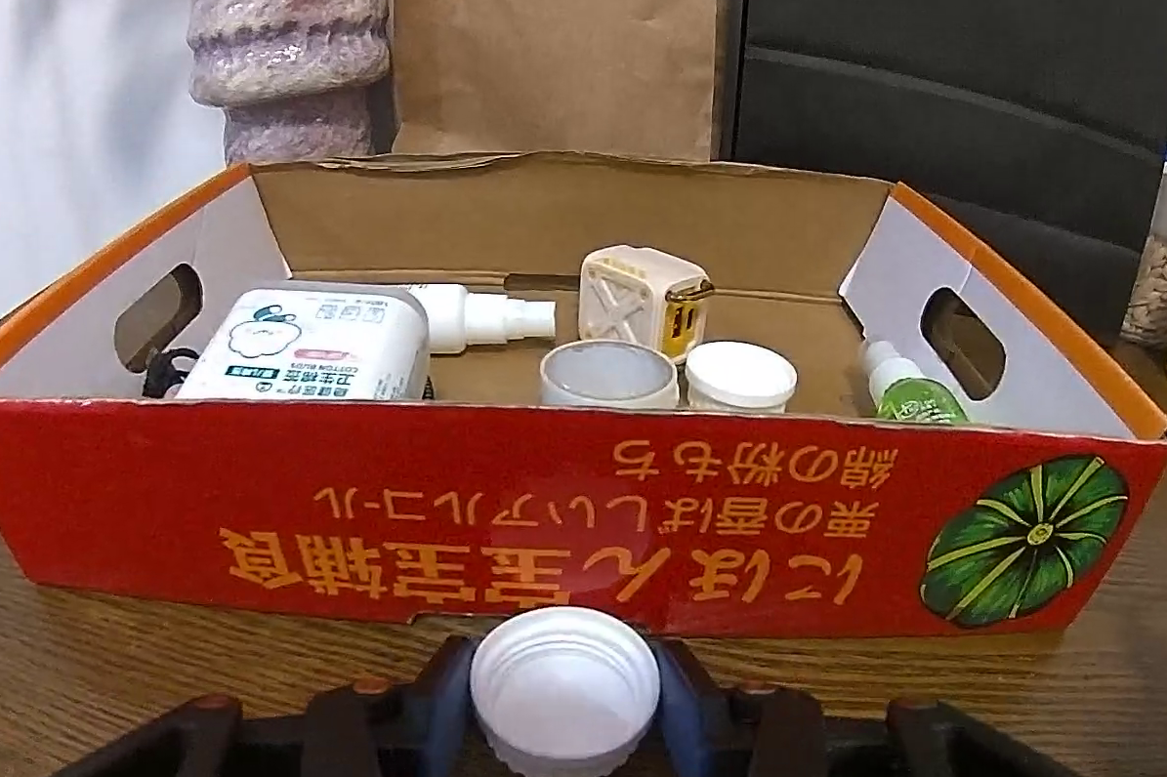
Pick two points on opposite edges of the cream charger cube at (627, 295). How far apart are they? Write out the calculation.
Actual size ≈ 5.1 cm
Edges: (579, 284), (705, 315)
Apparent size = √((705 − 579)² + (315 − 284)²) = 130 px
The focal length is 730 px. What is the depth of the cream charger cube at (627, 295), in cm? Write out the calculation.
Distance from the camera = focal length × actual size ÷ apparent size = 730 × 5.1 ÷ 130 = 28.6 cm
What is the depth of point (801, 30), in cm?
30.3
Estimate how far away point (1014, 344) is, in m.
0.210
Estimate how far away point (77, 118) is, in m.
0.507
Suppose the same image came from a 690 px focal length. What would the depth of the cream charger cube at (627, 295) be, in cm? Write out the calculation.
Distance from the camera = focal length × actual size ÷ apparent size = 690 × 5.1 ÷ 130 = 27.1 cm
